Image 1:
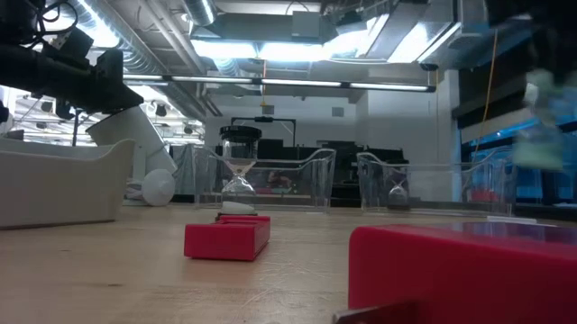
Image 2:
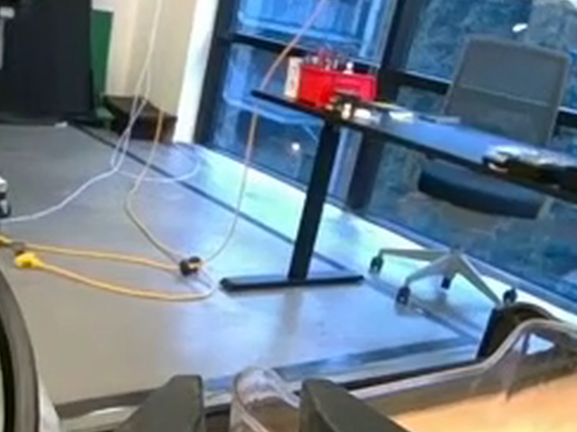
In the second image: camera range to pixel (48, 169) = 4.3 meters
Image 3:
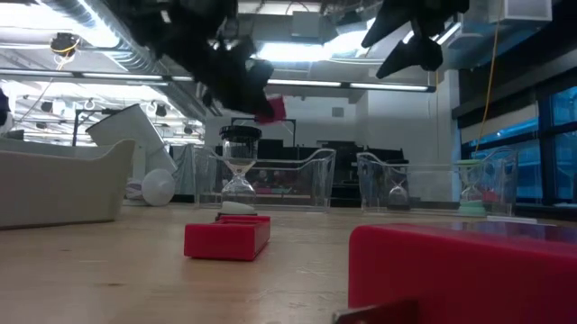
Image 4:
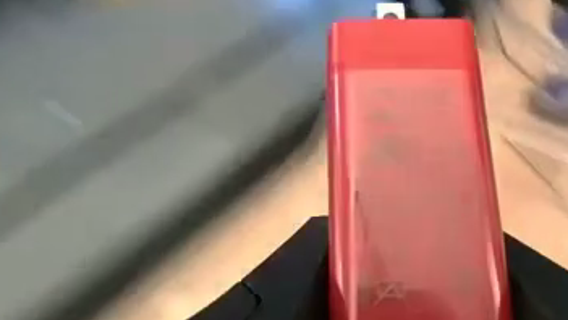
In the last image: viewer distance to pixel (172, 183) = 1.6 meters
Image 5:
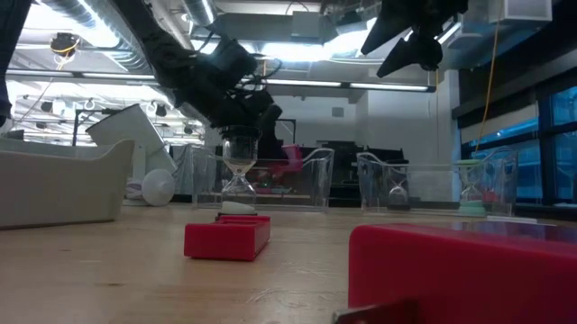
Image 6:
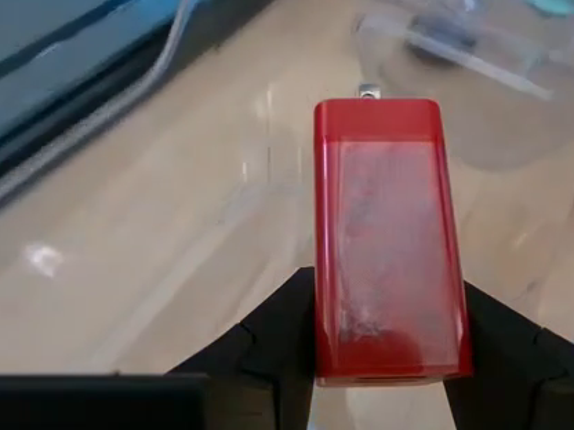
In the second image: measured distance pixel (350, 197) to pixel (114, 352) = 2.4 meters
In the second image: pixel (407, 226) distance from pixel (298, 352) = 1.8 meters
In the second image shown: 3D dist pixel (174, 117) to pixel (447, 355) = 3.1 meters
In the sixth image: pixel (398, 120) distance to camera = 0.1 meters
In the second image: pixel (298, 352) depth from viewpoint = 2.7 meters
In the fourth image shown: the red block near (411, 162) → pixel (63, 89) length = 2.2 meters
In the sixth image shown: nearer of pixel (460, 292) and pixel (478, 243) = Pixel (460, 292)
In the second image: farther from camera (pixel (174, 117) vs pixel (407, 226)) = Pixel (174, 117)
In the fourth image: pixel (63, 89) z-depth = 2.1 meters
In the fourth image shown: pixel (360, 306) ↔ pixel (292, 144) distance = 0.3 meters
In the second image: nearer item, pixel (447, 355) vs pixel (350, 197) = Pixel (447, 355)
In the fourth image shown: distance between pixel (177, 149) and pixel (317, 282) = 1.7 meters
